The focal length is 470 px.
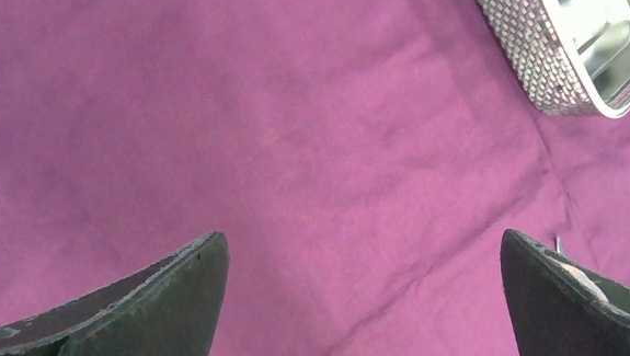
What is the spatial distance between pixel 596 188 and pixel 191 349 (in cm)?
41.6

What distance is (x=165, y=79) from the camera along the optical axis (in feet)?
0.977

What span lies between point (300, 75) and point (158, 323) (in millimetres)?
245

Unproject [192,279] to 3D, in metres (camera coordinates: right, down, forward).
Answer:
(-0.030, 0.026, 0.122)

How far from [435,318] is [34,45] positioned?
0.317m

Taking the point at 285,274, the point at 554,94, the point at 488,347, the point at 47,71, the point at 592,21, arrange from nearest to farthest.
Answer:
the point at 47,71
the point at 285,274
the point at 554,94
the point at 488,347
the point at 592,21

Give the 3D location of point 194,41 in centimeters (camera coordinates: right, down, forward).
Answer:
(-7.4, -8.5, 30.3)

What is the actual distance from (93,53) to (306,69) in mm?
127

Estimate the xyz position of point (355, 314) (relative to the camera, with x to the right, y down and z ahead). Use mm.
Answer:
(30, 98, 337)

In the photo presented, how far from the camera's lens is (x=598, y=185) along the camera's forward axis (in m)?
0.416

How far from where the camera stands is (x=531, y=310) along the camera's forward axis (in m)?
0.114

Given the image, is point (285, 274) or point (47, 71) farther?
point (285, 274)

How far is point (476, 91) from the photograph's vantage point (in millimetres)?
372

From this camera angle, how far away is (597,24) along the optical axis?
409 mm

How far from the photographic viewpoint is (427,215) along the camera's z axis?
0.356m

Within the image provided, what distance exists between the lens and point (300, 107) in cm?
32.5

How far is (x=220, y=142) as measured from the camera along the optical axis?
30.8 centimetres

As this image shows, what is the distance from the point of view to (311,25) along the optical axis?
327 millimetres

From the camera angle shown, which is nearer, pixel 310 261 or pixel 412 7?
pixel 310 261

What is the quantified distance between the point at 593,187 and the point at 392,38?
23.9 centimetres

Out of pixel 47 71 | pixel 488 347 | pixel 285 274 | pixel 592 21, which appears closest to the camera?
pixel 47 71

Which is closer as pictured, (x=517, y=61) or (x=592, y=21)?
(x=517, y=61)

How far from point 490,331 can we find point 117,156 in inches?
12.04
